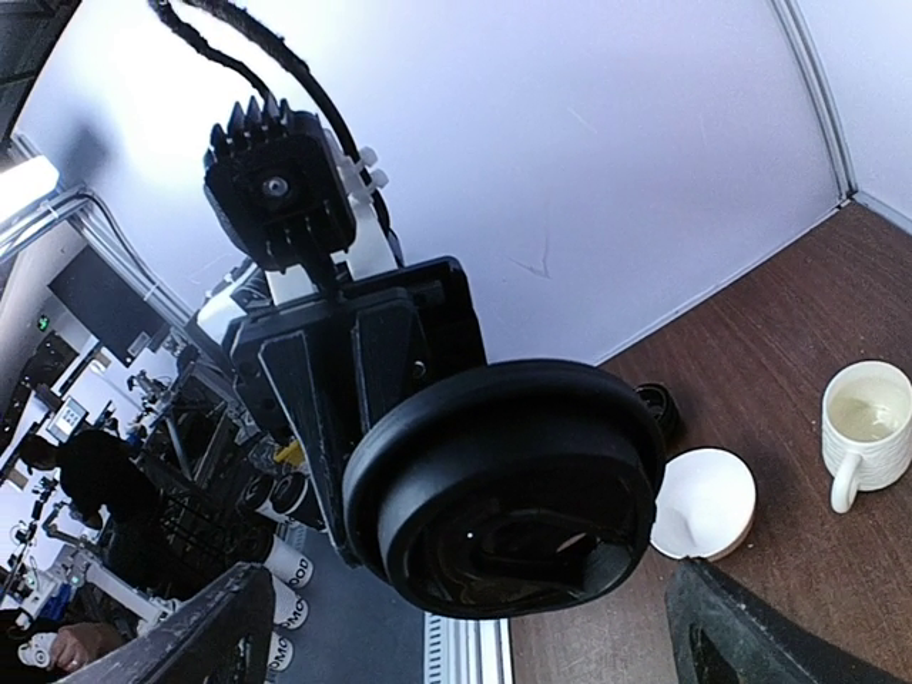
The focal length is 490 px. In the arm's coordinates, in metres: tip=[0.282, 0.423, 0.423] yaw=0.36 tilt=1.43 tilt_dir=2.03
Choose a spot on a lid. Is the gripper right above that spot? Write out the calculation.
Lid: at (498, 485)
Where the gripper would land: below the image
Error right in the image ~ 0.013 m
Error up in the image ~ 0.020 m
Image right, in the arm's axes = (cos(yaw), sin(yaw)) = (cos(0.36), sin(0.36)) = (0.936, 0.352)
Image up, in the arm's axes = (-sin(yaw), cos(yaw)) = (-0.352, 0.936)
Move = error right * image right + error up * image up = 0.013 * (0.936, 0.352) + 0.020 * (-0.352, 0.936) = (0.005, 0.023) m
Goal = tip + move = (0.282, 0.423) + (0.005, 0.023) = (0.287, 0.446) m
Length of the move = sqrt(0.005**2 + 0.023**2) = 0.024 m
Lined up (within 0.02 m)? 0.024 >= 0.02, so no
